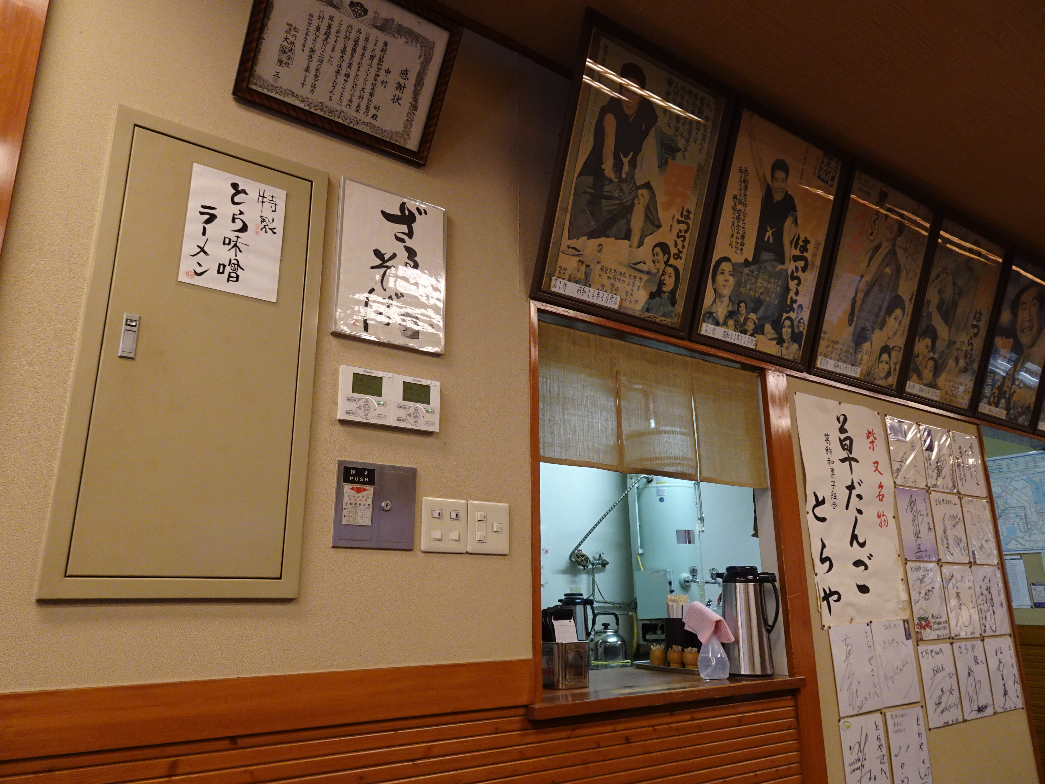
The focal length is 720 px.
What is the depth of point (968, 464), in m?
3.17
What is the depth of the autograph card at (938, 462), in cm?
304.8
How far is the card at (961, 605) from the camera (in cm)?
289.8
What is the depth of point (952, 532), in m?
2.97
